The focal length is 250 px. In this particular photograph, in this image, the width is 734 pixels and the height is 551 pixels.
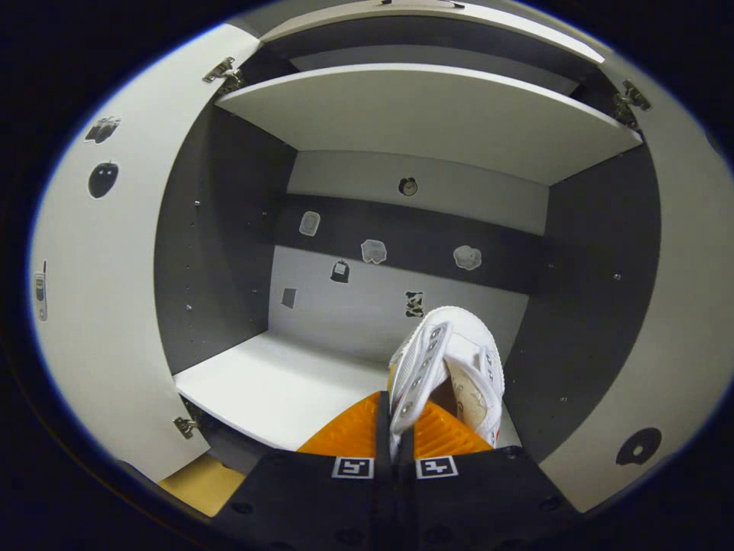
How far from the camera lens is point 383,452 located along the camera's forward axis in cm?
7.1

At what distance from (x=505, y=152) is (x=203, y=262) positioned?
0.471 meters

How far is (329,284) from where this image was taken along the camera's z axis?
1.477 ft

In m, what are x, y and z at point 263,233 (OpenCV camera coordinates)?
(-0.197, -0.091, 0.424)

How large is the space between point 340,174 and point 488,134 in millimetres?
277

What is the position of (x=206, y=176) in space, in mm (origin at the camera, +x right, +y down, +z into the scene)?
(-222, -151, 248)

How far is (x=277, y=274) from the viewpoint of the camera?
1.563ft

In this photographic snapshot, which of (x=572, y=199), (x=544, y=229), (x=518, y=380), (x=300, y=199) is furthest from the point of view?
(x=300, y=199)

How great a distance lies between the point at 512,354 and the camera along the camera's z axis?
35.5 centimetres

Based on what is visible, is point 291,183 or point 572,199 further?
point 291,183

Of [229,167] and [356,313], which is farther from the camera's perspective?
[356,313]

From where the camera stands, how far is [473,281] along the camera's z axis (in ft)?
1.251

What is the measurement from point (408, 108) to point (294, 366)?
466 mm

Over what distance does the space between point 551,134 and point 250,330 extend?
60.4 centimetres

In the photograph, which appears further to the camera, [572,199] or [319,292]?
[319,292]

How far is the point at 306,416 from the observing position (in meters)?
0.259

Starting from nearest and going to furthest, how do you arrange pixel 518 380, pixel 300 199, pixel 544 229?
pixel 518 380 → pixel 544 229 → pixel 300 199

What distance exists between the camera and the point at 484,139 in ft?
0.830

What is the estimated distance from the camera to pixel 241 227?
1.178ft

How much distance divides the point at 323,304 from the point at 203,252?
0.249m

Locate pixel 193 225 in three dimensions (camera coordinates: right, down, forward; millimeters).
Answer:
(-235, -77, 259)

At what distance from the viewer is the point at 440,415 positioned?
97mm

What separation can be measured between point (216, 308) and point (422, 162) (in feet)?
1.469
